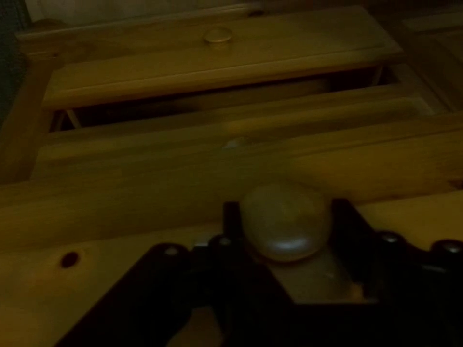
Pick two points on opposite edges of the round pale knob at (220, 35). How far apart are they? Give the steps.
Physical span ≈ 4.6 cm
Edge pixels: (204, 35), (232, 35)
Apparent span = 232 - 204 = 28 px
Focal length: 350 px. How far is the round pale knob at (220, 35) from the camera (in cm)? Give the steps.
Distance = focal length × physical span / apparent span = 350 × 4.6 / 28 = 57.5 cm
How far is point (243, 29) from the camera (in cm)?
58.9
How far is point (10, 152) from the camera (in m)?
0.477
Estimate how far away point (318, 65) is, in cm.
50.8
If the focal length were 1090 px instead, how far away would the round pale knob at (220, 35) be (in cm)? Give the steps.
Distance = focal length × physical span / apparent span = 1090 × 4.6 / 28 = 179.1 cm
